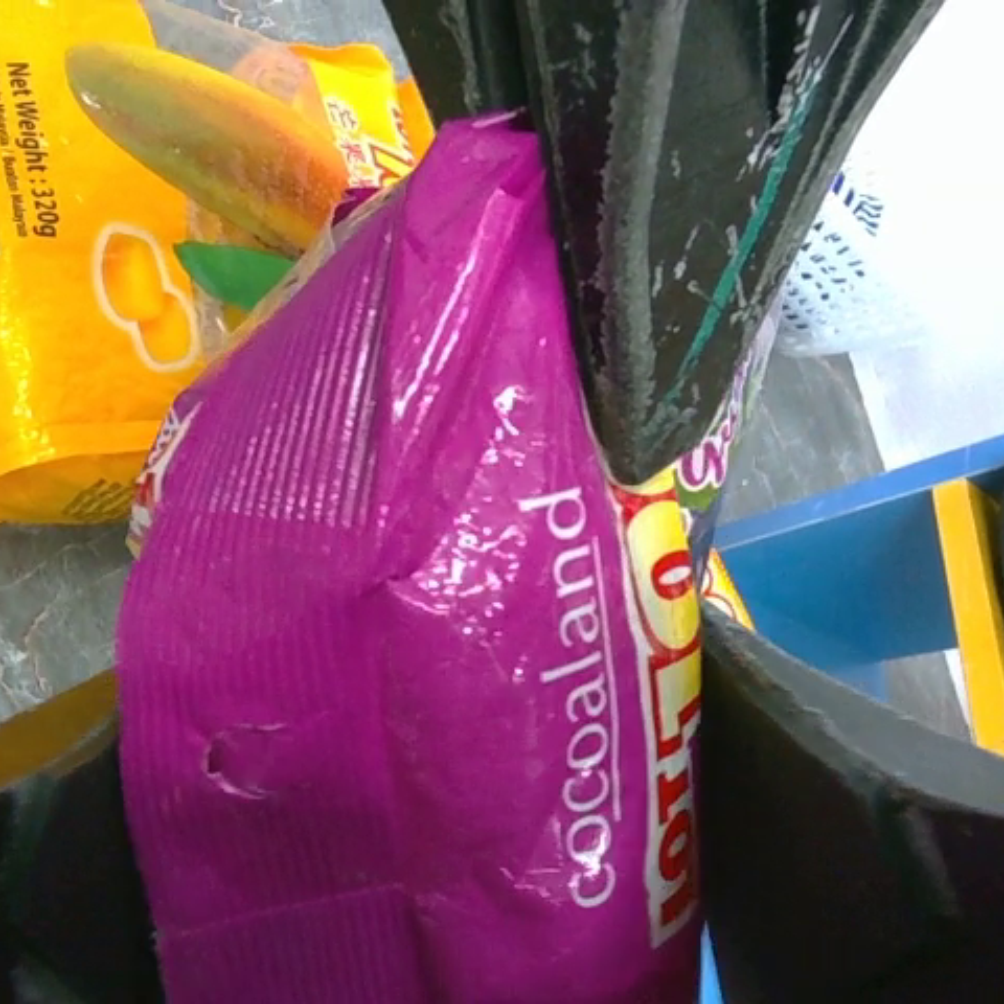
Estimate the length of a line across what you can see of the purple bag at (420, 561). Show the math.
True size ≈ 5.5 cm
Opposite edges: (139, 561), (689, 561)
Size in the image = 689 - 139 = 550 px
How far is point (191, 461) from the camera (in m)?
0.084
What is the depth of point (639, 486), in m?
0.094
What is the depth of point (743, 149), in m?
0.082
